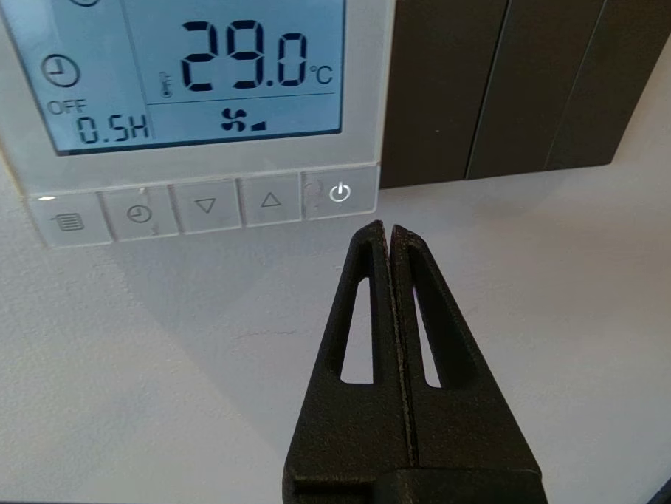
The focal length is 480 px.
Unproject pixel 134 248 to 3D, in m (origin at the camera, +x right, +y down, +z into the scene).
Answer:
(-0.062, -0.001, 0.149)

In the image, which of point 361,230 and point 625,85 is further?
point 625,85

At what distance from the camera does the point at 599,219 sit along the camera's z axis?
0.19 m

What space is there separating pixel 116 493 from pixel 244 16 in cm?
21.5

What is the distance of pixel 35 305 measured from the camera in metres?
0.15

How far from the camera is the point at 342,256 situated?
17.0cm

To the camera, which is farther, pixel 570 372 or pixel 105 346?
pixel 570 372

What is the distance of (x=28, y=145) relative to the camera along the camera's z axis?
0.11 meters

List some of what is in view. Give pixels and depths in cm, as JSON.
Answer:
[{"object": "power button", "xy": [339, 192], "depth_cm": 13.3}, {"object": "control panel", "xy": [192, 92], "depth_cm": 11.0}]

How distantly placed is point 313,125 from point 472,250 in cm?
9.2

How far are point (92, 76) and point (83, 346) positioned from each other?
10.2cm

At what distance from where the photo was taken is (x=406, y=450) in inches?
2.83

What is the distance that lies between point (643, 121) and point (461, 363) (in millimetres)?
133

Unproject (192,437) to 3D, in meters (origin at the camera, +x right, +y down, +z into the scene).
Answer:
(-0.063, 0.082, 0.211)

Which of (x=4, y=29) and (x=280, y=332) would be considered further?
(x=280, y=332)

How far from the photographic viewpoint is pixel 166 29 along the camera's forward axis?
101 millimetres

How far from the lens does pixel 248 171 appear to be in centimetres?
12.4

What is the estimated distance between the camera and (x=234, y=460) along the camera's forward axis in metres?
0.23
